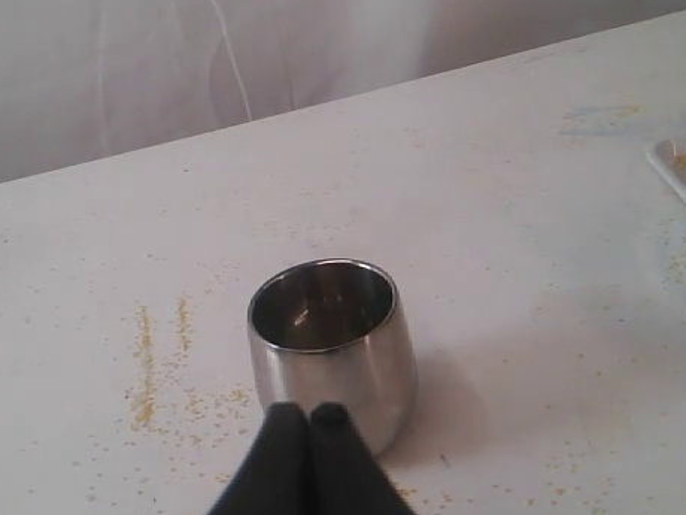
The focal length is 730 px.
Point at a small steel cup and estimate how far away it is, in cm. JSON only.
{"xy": [327, 330], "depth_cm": 35.2}
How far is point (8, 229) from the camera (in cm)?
61.8
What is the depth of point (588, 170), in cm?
51.8
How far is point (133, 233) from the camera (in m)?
0.565
